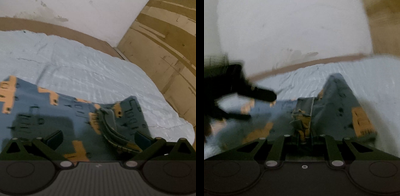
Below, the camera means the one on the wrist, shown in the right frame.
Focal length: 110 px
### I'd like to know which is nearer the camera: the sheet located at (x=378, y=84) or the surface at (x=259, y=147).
The nearer one is the surface at (x=259, y=147).

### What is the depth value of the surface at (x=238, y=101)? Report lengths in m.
It's 0.497 meters away.

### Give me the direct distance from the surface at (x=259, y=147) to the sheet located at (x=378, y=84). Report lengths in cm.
Best guess: 32.9 centimeters.

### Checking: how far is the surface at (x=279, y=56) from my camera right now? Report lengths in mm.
That's 1524 millimeters.

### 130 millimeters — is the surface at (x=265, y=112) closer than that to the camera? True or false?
false

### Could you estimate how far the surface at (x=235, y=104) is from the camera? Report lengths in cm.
Depth: 45.3 centimeters.

